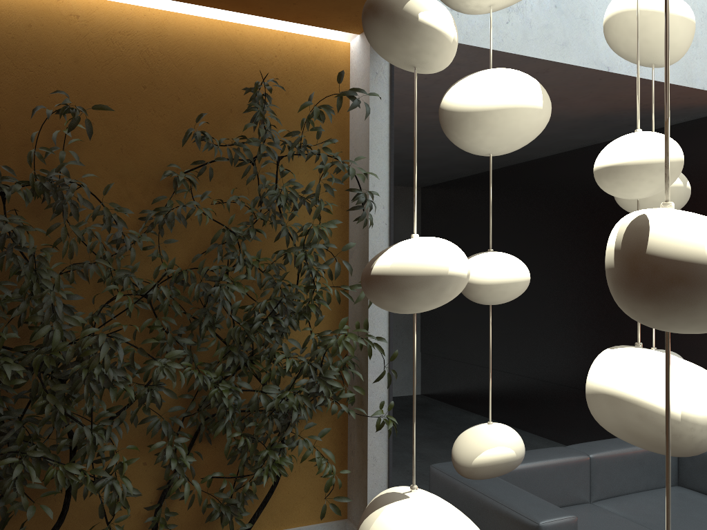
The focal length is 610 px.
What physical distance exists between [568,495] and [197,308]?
7.83 ft

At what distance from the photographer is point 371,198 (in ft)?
9.73

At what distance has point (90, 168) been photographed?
9.25 ft

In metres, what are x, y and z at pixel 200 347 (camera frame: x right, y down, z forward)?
(-0.75, 0.41, 3.01)

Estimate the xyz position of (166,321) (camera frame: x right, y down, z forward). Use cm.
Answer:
(-90, 27, 295)

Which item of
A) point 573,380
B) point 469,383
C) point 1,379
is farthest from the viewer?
point 469,383

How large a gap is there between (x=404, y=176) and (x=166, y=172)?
17.5 ft

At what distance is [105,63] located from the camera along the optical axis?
285cm

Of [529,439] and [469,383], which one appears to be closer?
[529,439]

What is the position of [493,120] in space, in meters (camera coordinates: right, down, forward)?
(0.15, -0.15, 0.64)

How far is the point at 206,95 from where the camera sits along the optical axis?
3038 mm

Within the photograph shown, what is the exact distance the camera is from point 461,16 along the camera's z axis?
133 inches

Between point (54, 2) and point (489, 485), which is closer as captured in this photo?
point (54, 2)

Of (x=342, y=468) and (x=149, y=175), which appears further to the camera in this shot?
(x=342, y=468)

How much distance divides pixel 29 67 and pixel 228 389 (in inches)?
66.8

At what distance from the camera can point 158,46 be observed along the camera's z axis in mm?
2950

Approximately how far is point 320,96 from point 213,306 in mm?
1271

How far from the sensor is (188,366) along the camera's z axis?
2.91 metres

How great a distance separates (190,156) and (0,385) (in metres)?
1.31

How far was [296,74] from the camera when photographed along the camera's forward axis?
10.6 ft

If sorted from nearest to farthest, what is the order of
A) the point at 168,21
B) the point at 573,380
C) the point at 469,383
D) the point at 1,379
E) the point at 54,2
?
the point at 1,379 → the point at 54,2 → the point at 168,21 → the point at 573,380 → the point at 469,383

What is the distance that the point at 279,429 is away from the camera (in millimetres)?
2827

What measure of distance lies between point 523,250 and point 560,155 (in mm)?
1129
